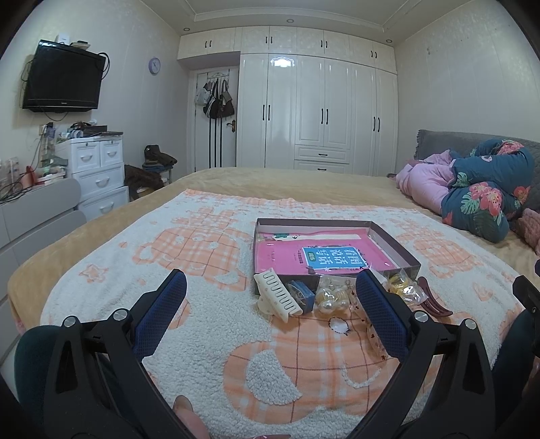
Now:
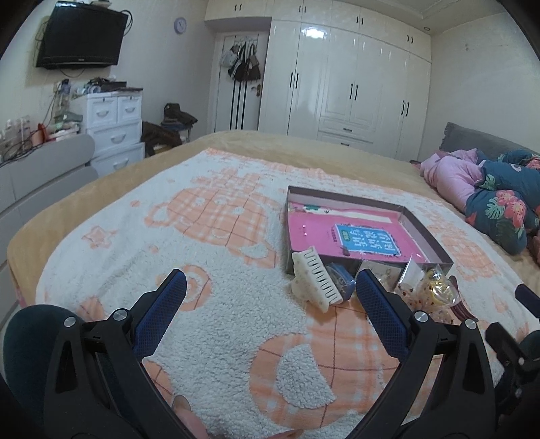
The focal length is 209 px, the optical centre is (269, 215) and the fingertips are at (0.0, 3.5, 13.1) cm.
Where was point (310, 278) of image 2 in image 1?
[269, 294]
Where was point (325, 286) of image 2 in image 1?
[284, 300]
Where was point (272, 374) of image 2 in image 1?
[242, 375]
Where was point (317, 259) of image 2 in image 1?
[275, 278]
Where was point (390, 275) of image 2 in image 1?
[350, 285]
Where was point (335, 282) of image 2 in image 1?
[294, 296]
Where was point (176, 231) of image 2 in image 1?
[160, 266]
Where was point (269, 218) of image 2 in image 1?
[241, 249]
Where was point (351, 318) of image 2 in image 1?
[314, 326]
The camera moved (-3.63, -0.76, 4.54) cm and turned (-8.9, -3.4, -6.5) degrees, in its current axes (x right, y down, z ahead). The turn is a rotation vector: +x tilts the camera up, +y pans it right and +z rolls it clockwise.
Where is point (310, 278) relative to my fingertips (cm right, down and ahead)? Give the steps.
Match in image 1: (269, 294)
Lens distortion: small
Corrected for the turn = (269, 294) rotated by (8.9, 3.4, 6.5) degrees = (274, 259)
Shift in x = 274 - 310 = -36 px
Pixels from centre = 274 - 269 = 5 px
Depth = (focal length * move right - pixels from centre * move ahead) / shift = (209 * (-3.63) - 5 * 4.54) / (-36) = (-758.67 - 22.7) / (-36) = -781.37 / (-36) = 21.7 cm
Right of the camera ~ 4.4 cm
Down from the camera ~ 6.9 cm
Offset = (right, down, depth) - fingertips = (4.4, 6.9, 21.7) - (0.0, 3.5, 13.1) = (4.4, 3.4, 8.6) cm
Between the fingers? no
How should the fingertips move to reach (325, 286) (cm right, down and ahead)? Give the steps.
Match in image 1: (284, 300)
Lens distortion: too large to triangulate
Estimated depth ~ 20.7 cm
Right of the camera ~ 6.0 cm
Down from the camera ~ 7.6 cm
Offset = (right, down, depth) - fingertips = (6.0, 7.6, 20.7) - (0.0, 3.5, 13.1) = (6.0, 4.1, 7.6) cm
Between the fingers? no
